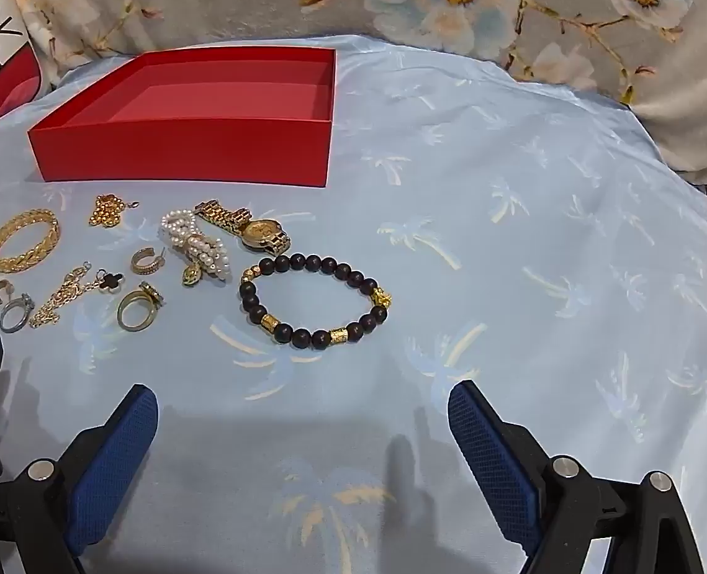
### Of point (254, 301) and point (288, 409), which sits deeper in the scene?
point (254, 301)

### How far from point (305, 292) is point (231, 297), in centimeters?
3.6 cm

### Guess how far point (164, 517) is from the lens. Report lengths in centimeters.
10.2 cm

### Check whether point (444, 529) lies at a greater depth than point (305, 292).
no

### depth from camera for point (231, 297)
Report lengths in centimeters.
17.8 cm

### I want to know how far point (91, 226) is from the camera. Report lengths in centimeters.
20.1 cm

